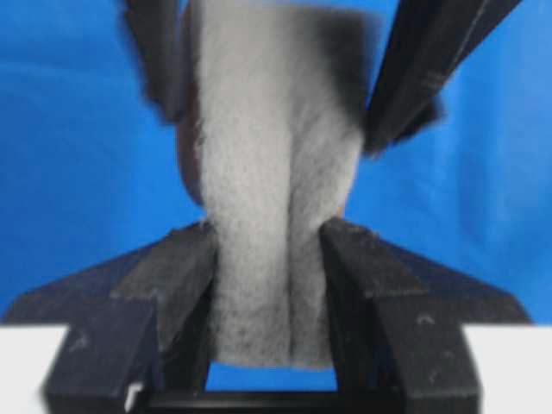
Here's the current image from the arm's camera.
Identify whichever of the surface at <228, 30> and the surface at <470, 289> lies farther from the camera. Return JSON.
Answer:
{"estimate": "surface at <228, 30>"}
Quick one: depth of the surface at <39, 251>? (Unit: mm) Return JSON.
Answer:
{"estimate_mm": 261}
Which of the surface at <128, 153> and the surface at <25, 379> is at the greater distance from the camera? Return JSON.
Answer:
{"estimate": "surface at <128, 153>"}
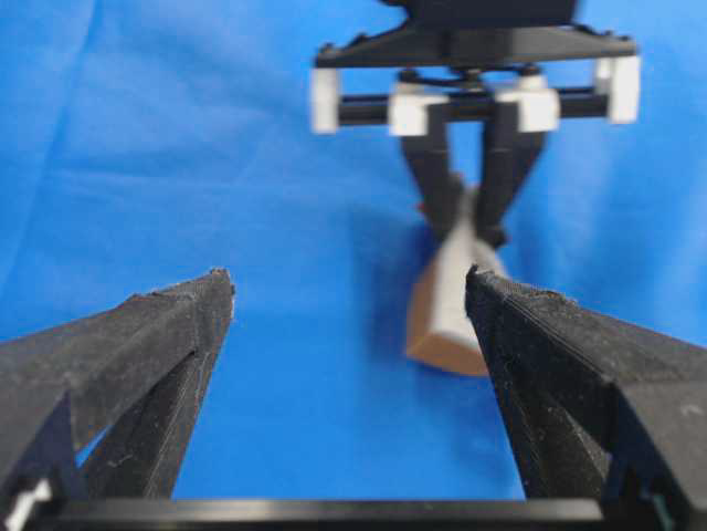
Identify whichever of the surface at <566, 329> and the surface at <383, 229> lies farther from the camera. Return JSON.
Answer:
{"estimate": "surface at <383, 229>"}
Quick one: depth of the surface at <236, 423>? (Unit: mm) Return JSON.
Answer:
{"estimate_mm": 329}
Which of the surface at <525, 218> and the surface at <170, 305> is at the greater distance from the camera? Return JSON.
Answer:
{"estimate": "surface at <525, 218>"}
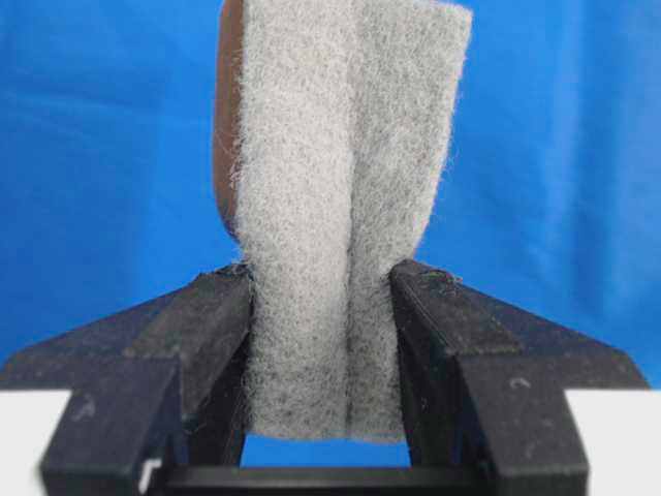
Identify whichever of the surface at <282, 115> and the surface at <20, 463> lies farther from the camera. Return JSON.
Answer:
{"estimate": "surface at <282, 115>"}
Quick one: depth of the surface at <136, 312>? (Unit: mm) Return JSON.
Answer:
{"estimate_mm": 114}
